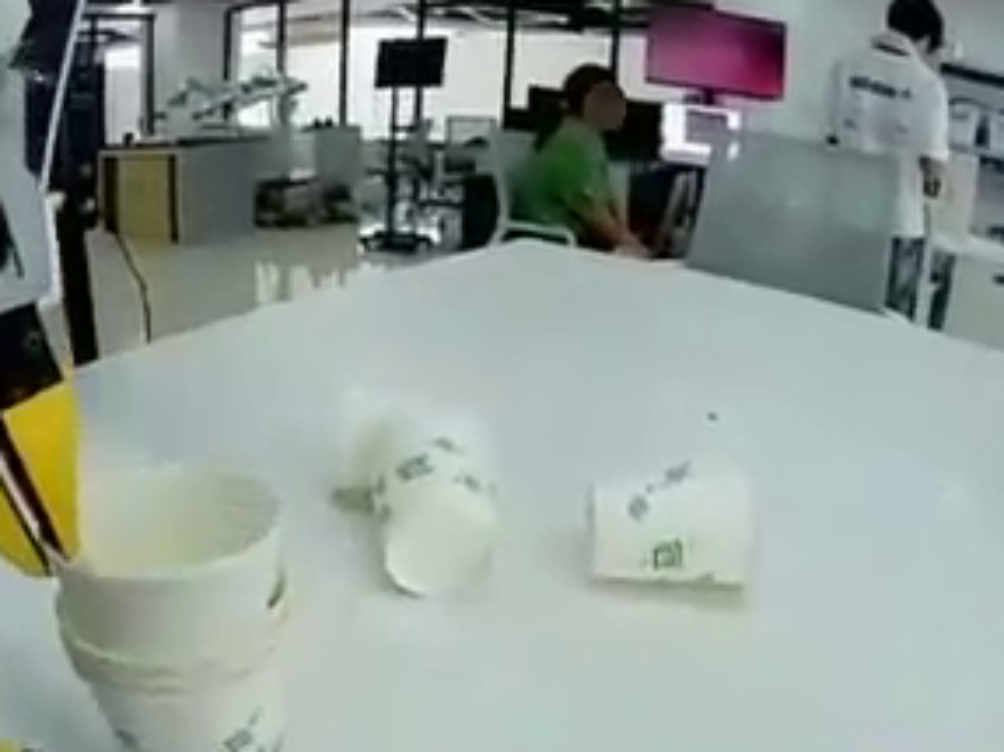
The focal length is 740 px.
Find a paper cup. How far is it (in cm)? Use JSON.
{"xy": [676, 526], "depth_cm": 34.0}
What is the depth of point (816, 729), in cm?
26.8
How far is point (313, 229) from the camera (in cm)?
524.7
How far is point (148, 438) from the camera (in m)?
0.51
